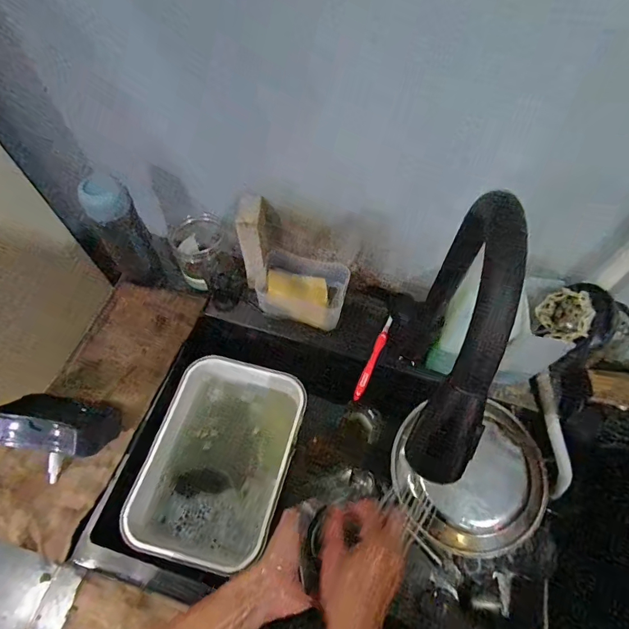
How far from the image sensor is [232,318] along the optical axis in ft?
2.252

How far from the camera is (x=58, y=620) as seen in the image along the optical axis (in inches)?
19.53

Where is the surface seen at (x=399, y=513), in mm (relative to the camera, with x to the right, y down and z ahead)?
(92, 216, 444)

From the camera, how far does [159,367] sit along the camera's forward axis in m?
0.640

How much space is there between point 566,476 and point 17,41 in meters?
0.887

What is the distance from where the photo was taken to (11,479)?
1.790 feet

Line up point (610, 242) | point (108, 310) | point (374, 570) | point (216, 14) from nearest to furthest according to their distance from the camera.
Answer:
point (374, 570)
point (610, 242)
point (216, 14)
point (108, 310)

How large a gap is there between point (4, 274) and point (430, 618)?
0.798 metres

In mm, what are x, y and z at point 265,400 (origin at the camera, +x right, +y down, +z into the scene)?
(-83, 147, 700)

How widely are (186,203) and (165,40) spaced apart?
0.229 meters

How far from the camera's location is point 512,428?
60.5 centimetres

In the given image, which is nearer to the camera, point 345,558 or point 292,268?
point 345,558

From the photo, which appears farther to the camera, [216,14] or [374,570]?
[216,14]

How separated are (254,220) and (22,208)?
0.882 feet

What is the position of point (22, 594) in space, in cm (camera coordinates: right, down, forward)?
(-35.4, 33.9, 49.6)

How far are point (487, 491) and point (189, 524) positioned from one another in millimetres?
428

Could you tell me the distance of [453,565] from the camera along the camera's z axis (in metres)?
0.718

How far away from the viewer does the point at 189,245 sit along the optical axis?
0.711 meters

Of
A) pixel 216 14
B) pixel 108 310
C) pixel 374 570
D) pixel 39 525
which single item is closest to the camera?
pixel 374 570

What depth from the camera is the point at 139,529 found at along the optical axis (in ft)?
1.956

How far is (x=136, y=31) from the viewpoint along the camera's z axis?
515 mm

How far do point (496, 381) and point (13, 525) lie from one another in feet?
2.231

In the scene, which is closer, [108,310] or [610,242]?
[610,242]
